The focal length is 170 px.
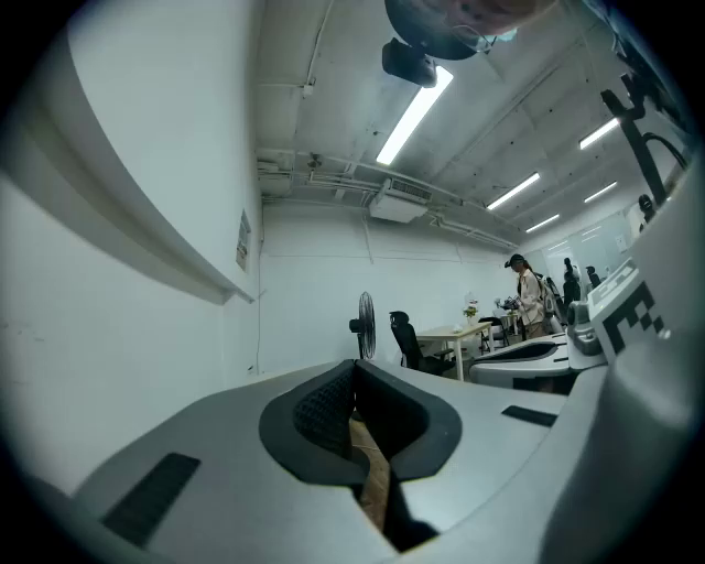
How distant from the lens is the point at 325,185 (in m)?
2.40

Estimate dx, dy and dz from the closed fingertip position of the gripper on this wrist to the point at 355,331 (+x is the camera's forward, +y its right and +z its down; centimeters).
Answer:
(182.6, 0.9, 57.8)

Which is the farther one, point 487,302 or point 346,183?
point 487,302

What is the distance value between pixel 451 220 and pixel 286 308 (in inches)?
146.39

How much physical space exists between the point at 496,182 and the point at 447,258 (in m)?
2.17

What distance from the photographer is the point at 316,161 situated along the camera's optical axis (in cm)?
168.3

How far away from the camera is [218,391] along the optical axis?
92.2 centimetres

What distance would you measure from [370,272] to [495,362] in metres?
2.75

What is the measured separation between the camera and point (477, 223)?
4.12 metres

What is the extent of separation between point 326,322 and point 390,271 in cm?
147.1

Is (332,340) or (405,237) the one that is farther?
(405,237)

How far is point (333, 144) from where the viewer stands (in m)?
1.84

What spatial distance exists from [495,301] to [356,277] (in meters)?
4.50

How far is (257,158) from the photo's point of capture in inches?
64.81

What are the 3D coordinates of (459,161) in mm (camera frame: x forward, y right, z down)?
(2395, 1974, -2187)

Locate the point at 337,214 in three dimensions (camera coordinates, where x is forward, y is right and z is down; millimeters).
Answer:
(2928, -298, -1186)

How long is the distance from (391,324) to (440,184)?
3058mm

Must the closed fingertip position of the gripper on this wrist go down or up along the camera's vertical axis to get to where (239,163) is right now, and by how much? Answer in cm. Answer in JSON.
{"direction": "up", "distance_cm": 105.4}

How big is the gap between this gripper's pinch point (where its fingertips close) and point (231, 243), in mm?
1466

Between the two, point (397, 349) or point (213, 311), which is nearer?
point (213, 311)

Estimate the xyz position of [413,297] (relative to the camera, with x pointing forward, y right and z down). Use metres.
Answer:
(3.036, 1.136, 0.370)

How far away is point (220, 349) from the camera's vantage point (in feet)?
3.68

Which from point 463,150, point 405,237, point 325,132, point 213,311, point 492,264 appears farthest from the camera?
point 492,264

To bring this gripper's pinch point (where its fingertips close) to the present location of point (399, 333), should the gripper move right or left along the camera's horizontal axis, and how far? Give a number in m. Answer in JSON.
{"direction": "right", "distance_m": 0.547}

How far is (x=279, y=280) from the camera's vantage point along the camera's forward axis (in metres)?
2.27

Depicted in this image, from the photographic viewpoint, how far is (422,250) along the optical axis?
3.47 metres

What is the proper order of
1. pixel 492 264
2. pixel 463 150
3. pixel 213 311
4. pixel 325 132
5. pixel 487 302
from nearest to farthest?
pixel 213 311 < pixel 325 132 < pixel 463 150 < pixel 487 302 < pixel 492 264
